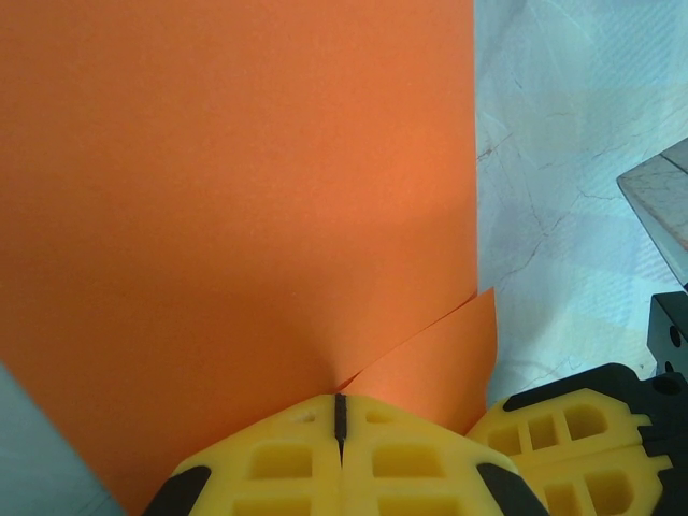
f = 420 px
### Compute the norm of the vector from point x=426, y=257 to the paper located at x=237, y=182. Answer in cm. Roughly is fine.
6 centimetres

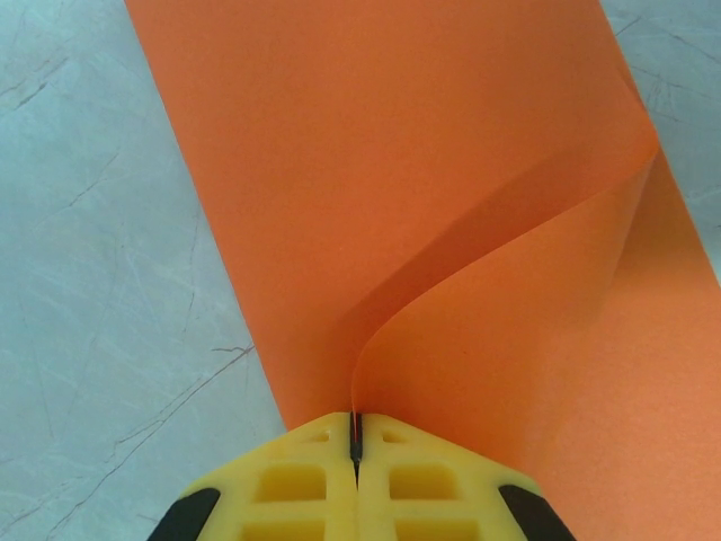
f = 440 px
### Compute the norm of the vector from the paper located at x=394, y=169 to point x=569, y=445. Answer in cm. Roughly is fine.
7 centimetres

